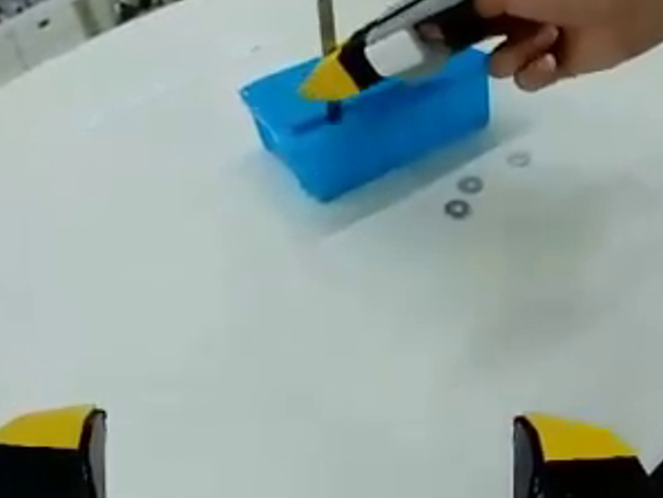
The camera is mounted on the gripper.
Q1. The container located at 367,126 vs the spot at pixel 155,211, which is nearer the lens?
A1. The container located at 367,126.

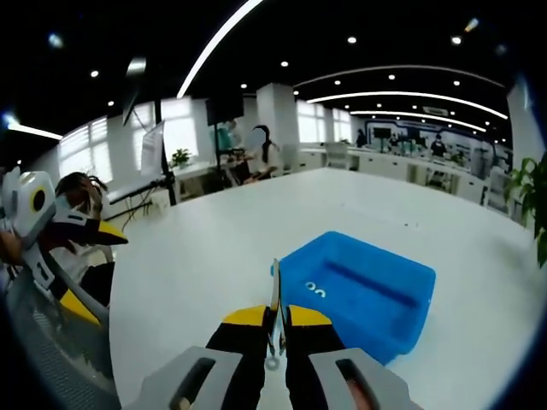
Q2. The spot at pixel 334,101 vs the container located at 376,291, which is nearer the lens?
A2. The container located at 376,291.

